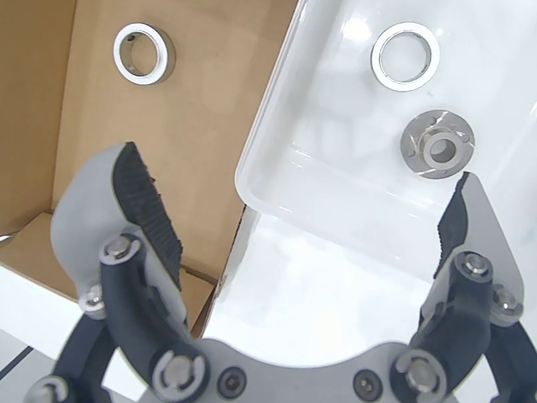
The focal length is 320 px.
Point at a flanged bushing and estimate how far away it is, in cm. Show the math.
Pixel: (438, 144)
Endpoints: (404, 160), (470, 127)
Size in the image = sqrt((470 - 404)^2 + (160 - 127)^2) = 74 px
Physical size: about 5.5 cm
Depth = focal length * physical size / size in the image = 320 * 5.5 / 74 = 23.8 cm
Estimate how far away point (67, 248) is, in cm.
8.0
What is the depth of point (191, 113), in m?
0.284
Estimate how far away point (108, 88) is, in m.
0.289
